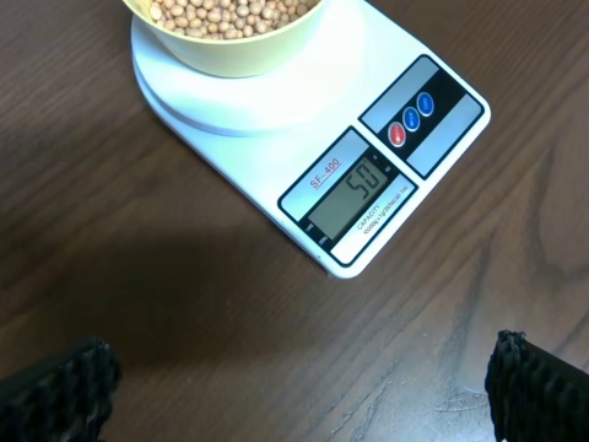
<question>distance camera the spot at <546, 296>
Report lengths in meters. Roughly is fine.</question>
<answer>Approx. 0.23 m</answer>
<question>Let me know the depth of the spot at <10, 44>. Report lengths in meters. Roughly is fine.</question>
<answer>Approx. 0.28 m</answer>
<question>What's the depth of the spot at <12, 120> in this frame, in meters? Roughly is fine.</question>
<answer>Approx. 0.26 m</answer>
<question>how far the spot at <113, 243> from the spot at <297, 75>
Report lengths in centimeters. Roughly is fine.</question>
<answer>Approx. 15 cm</answer>
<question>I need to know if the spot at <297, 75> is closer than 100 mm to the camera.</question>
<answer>No</answer>
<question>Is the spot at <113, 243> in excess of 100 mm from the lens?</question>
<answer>Yes</answer>
